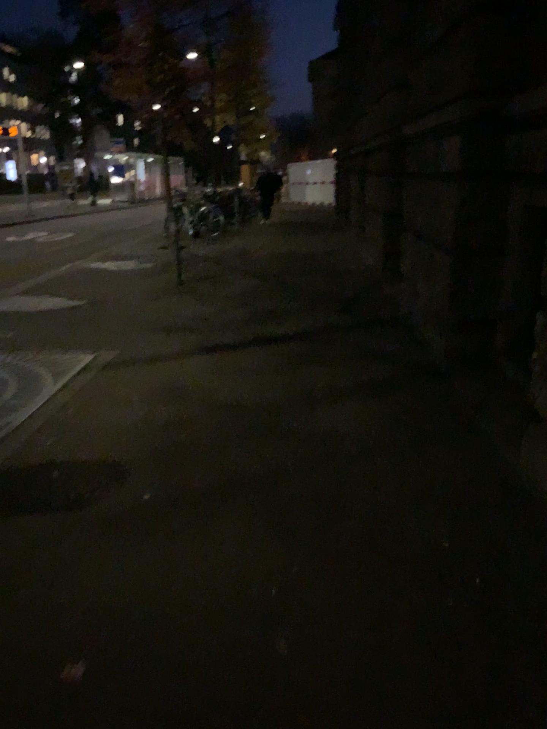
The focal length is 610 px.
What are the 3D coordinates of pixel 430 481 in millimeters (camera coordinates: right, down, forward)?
(716, 566, 2768)

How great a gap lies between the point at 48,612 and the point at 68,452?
128 centimetres

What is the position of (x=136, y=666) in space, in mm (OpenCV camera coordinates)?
(-380, 870, 1713)

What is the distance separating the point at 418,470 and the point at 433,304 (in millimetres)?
1934

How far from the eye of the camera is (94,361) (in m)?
4.75

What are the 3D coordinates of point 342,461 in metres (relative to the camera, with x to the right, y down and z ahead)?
(0.34, 0.51, 2.98)

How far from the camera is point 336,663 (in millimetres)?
1726

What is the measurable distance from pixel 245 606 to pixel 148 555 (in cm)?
46

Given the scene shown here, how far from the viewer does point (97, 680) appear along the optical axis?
167 centimetres

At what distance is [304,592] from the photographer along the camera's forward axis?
203 cm

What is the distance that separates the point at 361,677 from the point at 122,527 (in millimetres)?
1137

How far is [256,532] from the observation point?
7.82ft

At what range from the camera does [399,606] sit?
6.41 ft

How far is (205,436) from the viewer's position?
3287mm

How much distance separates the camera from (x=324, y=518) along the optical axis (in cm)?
248

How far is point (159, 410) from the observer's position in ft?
12.1

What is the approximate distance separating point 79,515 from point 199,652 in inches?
37.8
